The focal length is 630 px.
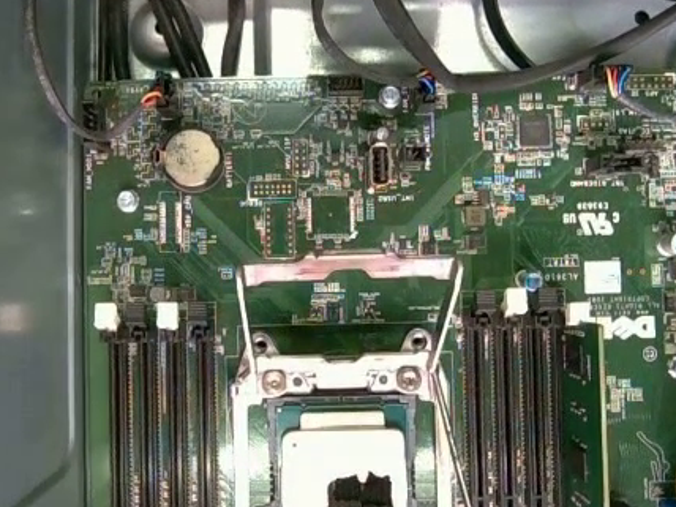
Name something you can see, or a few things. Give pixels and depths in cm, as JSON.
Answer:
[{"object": "cpu cover", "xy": [308, 270], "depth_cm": 22.0}]

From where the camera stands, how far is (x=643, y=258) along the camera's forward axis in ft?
0.753

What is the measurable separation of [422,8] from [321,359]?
0.139 metres

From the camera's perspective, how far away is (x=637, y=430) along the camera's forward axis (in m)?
0.227

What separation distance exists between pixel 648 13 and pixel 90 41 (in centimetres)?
21.3

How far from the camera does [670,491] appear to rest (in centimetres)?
22.7

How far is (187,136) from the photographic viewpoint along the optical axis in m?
0.215

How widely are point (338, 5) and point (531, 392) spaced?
0.523ft

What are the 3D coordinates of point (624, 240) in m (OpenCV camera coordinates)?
(0.102, -0.005, 0.229)

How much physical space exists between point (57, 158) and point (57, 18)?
46mm

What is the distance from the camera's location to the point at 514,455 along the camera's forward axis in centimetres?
22.0

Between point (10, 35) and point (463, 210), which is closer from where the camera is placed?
point (10, 35)

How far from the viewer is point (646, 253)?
0.230 m

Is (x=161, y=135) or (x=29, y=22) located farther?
(x=161, y=135)

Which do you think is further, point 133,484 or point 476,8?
point 476,8

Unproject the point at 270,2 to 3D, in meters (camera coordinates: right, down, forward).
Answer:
(-0.026, -0.097, 0.240)

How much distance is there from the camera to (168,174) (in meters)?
0.215

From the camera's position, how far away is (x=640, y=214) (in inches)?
9.06
